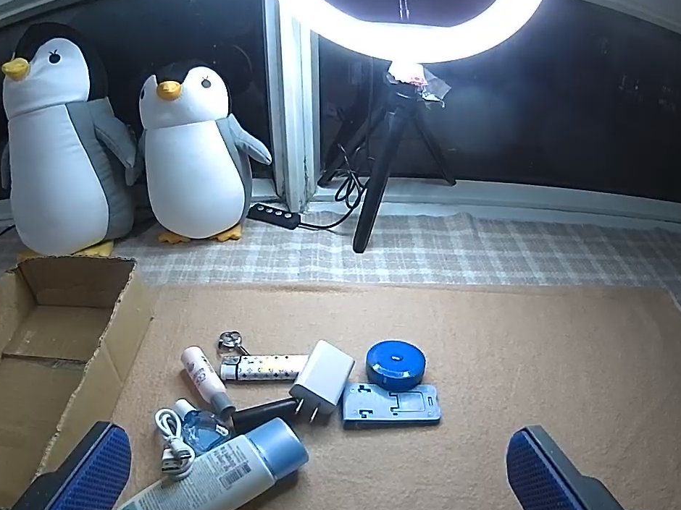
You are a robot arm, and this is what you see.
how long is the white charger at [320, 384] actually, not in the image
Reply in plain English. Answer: It comes to about 6.2 centimetres.
